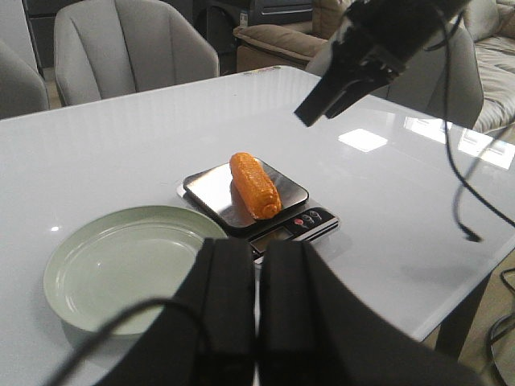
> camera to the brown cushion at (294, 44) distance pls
70.0 inches.
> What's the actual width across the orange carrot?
1.7 inches.
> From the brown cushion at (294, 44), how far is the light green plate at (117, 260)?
59.8 inches.
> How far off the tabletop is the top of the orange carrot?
3.1 inches.
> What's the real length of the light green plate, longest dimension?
7.7 inches.
